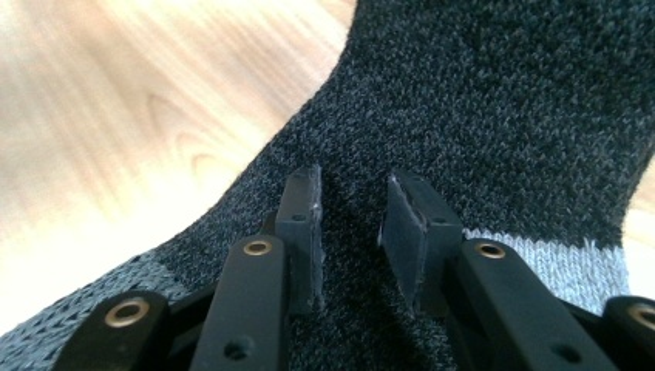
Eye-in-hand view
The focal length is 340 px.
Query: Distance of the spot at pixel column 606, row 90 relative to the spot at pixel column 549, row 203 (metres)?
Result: 0.045
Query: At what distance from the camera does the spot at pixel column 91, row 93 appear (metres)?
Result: 0.167
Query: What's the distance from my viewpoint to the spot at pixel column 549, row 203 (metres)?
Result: 0.107
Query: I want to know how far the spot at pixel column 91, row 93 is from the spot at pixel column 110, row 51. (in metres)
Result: 0.028
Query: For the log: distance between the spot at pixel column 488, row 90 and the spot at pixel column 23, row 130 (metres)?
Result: 0.212
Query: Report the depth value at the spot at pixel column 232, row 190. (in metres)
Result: 0.120
